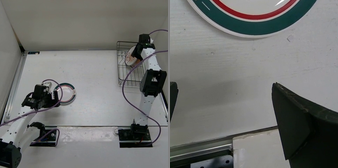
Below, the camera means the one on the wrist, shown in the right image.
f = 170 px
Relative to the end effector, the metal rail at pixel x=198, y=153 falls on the left.
